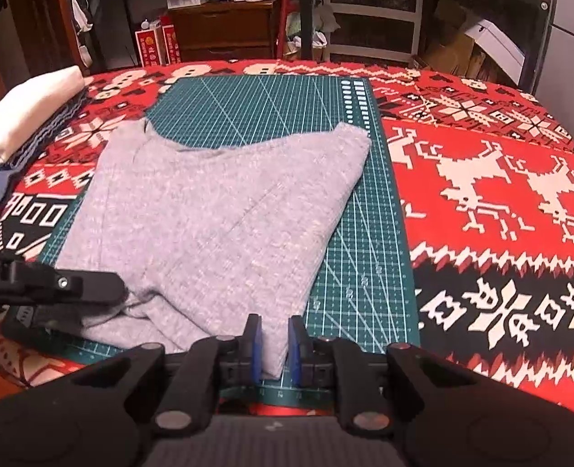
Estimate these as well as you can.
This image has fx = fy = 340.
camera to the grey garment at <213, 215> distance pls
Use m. The camera sees the grey garment at <213, 215> at a depth of 0.239 m.
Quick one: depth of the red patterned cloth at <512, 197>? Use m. Relative to the camera, the red patterned cloth at <512, 197> sits at a depth of 0.280 m.
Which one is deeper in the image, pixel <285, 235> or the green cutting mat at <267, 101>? Out of the green cutting mat at <267, 101> and pixel <285, 235>, the one further from the camera is the green cutting mat at <267, 101>.
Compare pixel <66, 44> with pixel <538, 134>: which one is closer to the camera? Of pixel <66, 44> and pixel <538, 134>, nearest the camera position is pixel <538, 134>.
